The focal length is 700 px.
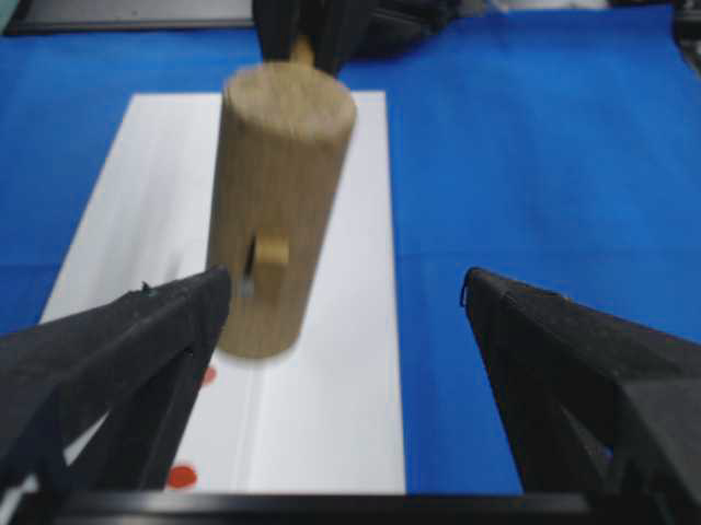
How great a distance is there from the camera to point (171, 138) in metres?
0.52

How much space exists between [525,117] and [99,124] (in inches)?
12.95

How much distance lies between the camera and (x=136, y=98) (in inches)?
22.02

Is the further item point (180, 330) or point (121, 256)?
point (121, 256)

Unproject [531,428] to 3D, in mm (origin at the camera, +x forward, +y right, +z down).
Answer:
(130, 36, 32)

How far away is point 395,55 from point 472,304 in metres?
0.49

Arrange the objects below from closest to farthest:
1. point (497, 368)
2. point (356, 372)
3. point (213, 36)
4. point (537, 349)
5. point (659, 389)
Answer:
point (659, 389) → point (537, 349) → point (497, 368) → point (356, 372) → point (213, 36)

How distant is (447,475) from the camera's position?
0.32 metres

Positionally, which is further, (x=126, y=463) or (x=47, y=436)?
(x=126, y=463)

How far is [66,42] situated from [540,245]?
1.530ft

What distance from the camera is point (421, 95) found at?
55.8cm

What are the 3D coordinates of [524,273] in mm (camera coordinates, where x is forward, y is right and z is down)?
(416, 111, 9)

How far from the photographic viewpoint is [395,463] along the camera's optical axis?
32.6 cm

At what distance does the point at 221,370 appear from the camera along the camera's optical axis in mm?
362

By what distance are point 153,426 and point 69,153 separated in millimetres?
427

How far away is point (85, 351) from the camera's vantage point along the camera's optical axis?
0.340ft

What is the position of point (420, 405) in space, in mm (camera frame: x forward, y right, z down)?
(352, 41, 74)

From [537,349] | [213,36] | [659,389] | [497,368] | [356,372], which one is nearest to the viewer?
[659,389]

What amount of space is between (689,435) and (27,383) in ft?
0.28

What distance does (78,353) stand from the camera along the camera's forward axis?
0.10 metres

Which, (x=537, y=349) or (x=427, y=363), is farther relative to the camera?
(x=427, y=363)

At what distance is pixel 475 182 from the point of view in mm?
480
